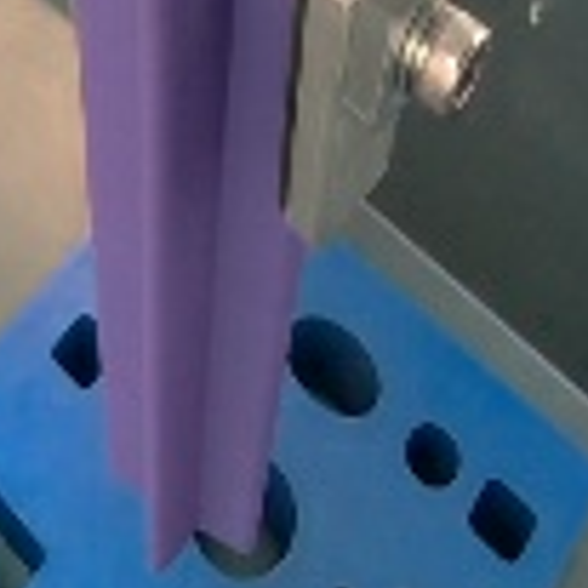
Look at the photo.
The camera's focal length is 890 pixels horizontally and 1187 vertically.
Is point (x=505, y=351) set back farther from the camera than point (x=351, y=510)?
Yes
How far is point (x=8, y=294) from point (x=351, y=510)?
0.200 metres
Give me the depth of point (x=505, y=288).
0.469 metres
between point (x=231, y=333) and point (x=436, y=282) which is further from camera
Point (x=436, y=282)
Find the distance between point (x=505, y=288) and point (x=231, y=333).
0.315 metres
How far does the camera sit from point (x=545, y=105)?
0.421 metres
What's the length of the vector from point (x=436, y=282) to point (x=545, y=105)?
0.095 metres
From this vantage point, how far off is point (x=8, y=294)?
0.449 metres
